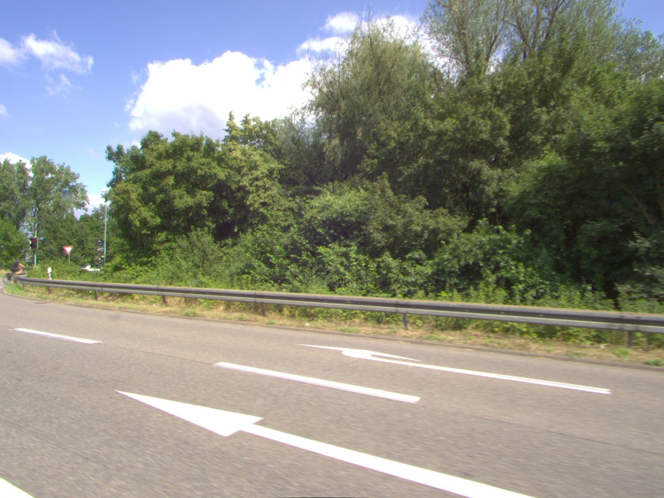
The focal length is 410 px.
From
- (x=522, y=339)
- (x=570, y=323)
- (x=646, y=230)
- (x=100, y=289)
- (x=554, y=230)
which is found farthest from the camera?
(x=100, y=289)

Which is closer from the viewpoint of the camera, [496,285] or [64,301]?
[496,285]

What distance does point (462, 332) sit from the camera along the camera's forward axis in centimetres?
887

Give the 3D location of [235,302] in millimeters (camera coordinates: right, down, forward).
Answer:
(-2972, 1583, 12401)

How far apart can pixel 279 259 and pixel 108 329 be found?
6393mm

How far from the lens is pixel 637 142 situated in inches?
355

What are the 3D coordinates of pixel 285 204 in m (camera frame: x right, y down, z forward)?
(-3.34, -3.02, 28.80)

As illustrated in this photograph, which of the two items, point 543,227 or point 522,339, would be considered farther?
point 543,227

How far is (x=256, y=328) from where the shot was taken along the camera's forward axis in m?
9.73

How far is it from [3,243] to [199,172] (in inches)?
3007

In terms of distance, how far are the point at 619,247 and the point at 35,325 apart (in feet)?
46.3

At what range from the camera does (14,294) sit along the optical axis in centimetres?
1779

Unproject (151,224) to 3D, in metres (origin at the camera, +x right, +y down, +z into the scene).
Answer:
(-11.67, -1.52, 26.03)

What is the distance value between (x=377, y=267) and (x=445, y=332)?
5551 mm

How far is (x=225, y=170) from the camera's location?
26.1 metres

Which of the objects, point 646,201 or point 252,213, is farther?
point 252,213

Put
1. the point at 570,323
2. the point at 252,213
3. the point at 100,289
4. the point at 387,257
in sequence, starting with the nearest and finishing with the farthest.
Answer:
the point at 570,323 < the point at 387,257 < the point at 100,289 < the point at 252,213

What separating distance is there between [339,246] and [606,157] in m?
7.82

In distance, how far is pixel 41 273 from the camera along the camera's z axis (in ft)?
68.2

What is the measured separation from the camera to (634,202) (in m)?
9.82

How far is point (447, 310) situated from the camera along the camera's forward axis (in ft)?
27.9

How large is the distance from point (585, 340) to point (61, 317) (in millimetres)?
12563

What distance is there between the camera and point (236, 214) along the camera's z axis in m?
29.7
